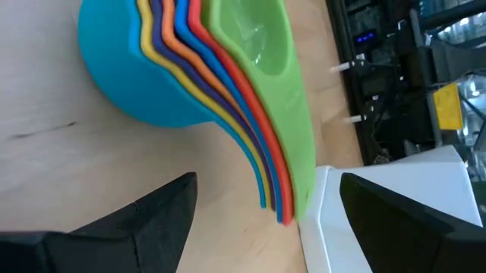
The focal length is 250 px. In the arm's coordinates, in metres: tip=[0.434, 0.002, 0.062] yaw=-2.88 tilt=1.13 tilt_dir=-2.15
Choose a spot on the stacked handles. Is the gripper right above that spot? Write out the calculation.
Stacked handles: at (282, 204)
Spot straight below the gripper: (171, 189)
Error right in the picture ≈ 0.018 m
Error up in the picture ≈ -0.009 m
Picture right, in the arm's axes = (cos(yaw), sin(yaw)) = (cos(-2.88), sin(-2.88)) = (-0.966, -0.259)
Picture up, in the arm's axes = (-sin(yaw), cos(yaw)) = (0.259, -0.966)
Move = error right × picture right + error up × picture up = 0.018 × (-0.966, -0.259) + (-0.009) × (0.259, -0.966) = (-0.020, 0.004) m
New position = tip + move = (0.434, 0.002) + (-0.020, 0.004) = (0.414, 0.006) m
Distance to move = √((-0.020)² + 0.004²) = 0.02040 m
Lined up (within 0.02 m)? 0.02040 ≥ 0.02, so no
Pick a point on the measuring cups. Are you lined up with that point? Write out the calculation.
Measuring cups: at (220, 68)
Spot straight below the gripper: (171, 189)
Error right in the picture ≈ -0.040 m (as if seen from straight overhead; perspective puts the point's pixel right of the landing spot)
Error up in the picture ≈ 0.035 m
Picture right, in the arm's axes = (cos(yaw), sin(yaw)) = (cos(-2.88), sin(-2.88)) = (-0.966, -0.259)
Picture up, in the arm's axes = (-sin(yaw), cos(yaw)) = (0.259, -0.966)
Move = error right × picture right + error up × picture up = -0.040 × (-0.966, -0.259) + 0.035 × (0.259, -0.966) = (0.048, -0.023) m
New position = tip + move = (0.434, 0.002) + (0.048, -0.023) = (0.482, -0.021) m
Distance to move = √(0.048² + (-0.023)²) = 0.053 m
Lined up (within 0.02 m)? 0.053 ≥ 0.02, so no
